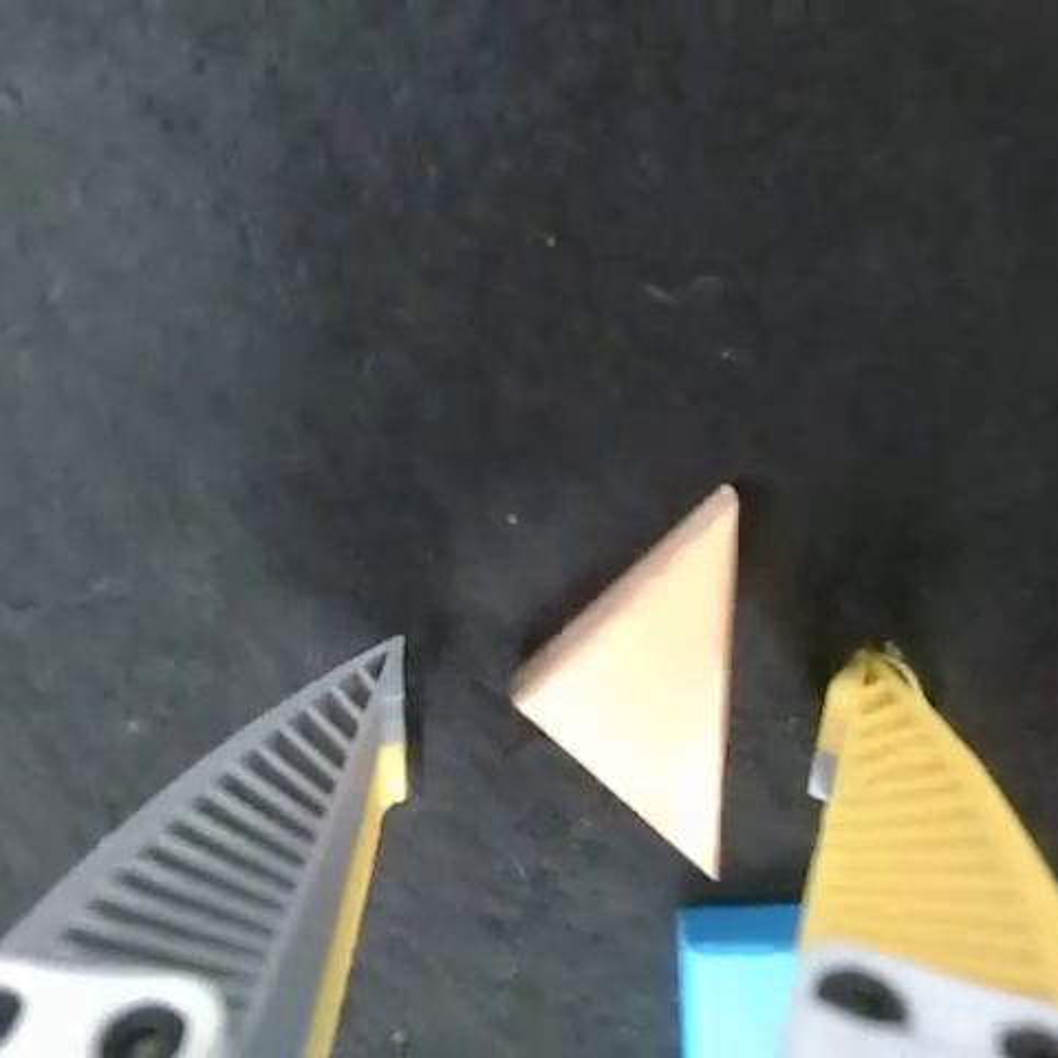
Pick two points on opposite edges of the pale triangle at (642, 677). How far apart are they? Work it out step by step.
Real span ~ 2.6 cm
Opposite edges: (517, 670), (729, 682)
Apparent span = sqrt((729 - 517)**2 + (682 - 670)**2) = 212 px
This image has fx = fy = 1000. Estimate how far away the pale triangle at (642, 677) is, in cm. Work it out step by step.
Distance = focal length * real span / apparent span = 1000 * 2.6 / 212 = 12.3 cm
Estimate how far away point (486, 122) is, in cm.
10.9
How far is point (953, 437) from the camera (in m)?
0.114
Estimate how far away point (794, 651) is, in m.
0.125
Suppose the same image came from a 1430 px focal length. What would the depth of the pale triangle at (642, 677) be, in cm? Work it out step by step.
Distance = focal length * real span / apparent span = 1430 * 2.6 / 212 = 17.5 cm
